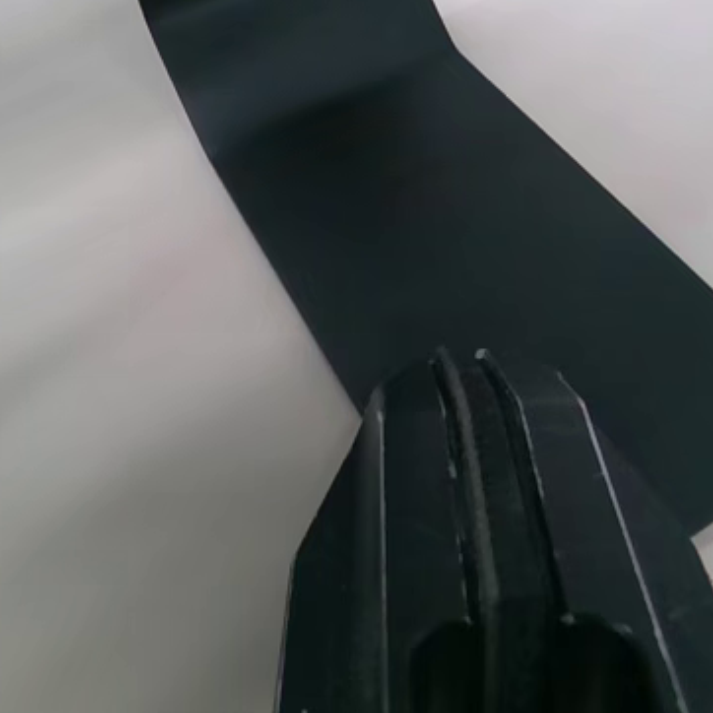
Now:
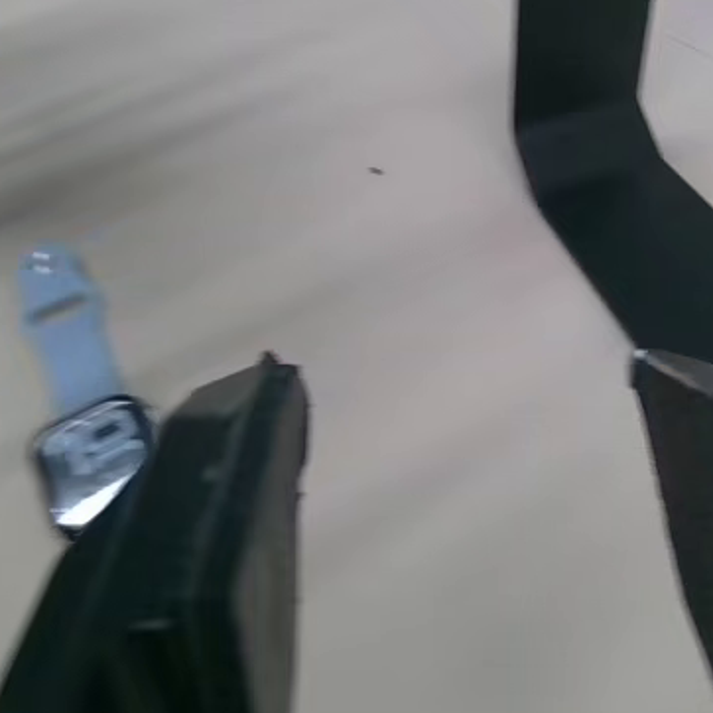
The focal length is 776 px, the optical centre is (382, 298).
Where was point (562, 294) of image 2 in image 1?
[247, 371]
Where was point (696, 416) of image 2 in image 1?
on the gripper
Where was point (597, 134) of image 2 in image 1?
[326, 8]
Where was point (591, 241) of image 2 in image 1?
[317, 235]
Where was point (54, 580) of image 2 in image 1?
on the gripper
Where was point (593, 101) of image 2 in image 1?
out of view
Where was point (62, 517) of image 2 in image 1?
out of view
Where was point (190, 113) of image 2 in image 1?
out of view
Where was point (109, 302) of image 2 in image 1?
out of view
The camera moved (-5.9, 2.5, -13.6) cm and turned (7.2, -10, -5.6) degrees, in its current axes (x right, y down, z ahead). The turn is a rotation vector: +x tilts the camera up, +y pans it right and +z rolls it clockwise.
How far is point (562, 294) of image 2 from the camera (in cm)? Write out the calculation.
Same point in image 1: (247, 371)
Lens distortion: small
Without the rotation = (247, 371) rotated by (-7.2, 10, 5.6) degrees = (371, 462)
Parallax in x = 371 − 562 = -191 px
Pixels from centre = 371 − 382 = -11 px
Depth = (focal length × move right − pixels from centre × move ahead) ÷ parallax = (776 × (-5.9) − (-11) × (-13.6)) ÷ (-191) = (-4578.4 − 149.6) ÷ (-191) = -4728 ÷ (-191) = 24.8 cm
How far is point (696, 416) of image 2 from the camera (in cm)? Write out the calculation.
Same point in image 1: it moves with the camera, so can't triangulate
Depth by eye ≈ 8.2 cm
